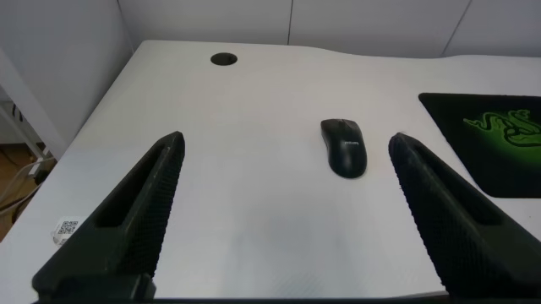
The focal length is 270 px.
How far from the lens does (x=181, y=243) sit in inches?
11.99

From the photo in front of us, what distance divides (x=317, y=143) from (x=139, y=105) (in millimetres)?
312

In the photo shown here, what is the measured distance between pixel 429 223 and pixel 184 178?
32.2cm

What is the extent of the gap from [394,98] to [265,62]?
0.275 metres

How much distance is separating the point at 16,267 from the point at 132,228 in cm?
31.2

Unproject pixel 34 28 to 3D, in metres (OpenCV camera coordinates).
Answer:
(-0.294, -0.157, 0.345)

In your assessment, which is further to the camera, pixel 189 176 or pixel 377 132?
pixel 377 132

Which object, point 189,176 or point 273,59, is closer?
point 189,176

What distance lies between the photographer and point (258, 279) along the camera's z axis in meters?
0.282

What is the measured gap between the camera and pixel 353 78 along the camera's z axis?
574 millimetres

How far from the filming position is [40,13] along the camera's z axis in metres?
0.358

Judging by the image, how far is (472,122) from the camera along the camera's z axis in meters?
0.489

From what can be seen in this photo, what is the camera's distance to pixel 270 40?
0.692 meters

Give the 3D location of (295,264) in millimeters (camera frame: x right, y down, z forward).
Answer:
(33, 123, 294)

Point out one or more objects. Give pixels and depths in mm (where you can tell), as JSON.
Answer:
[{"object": "small white QR label", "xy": [67, 228]}, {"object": "mouse", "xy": [343, 147], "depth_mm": 385}, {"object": "round black grommet", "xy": [223, 58], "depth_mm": 603}]

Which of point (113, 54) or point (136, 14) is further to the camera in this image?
point (136, 14)

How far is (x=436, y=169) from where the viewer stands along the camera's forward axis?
3.81 inches

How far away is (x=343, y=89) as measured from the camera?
54.1 cm
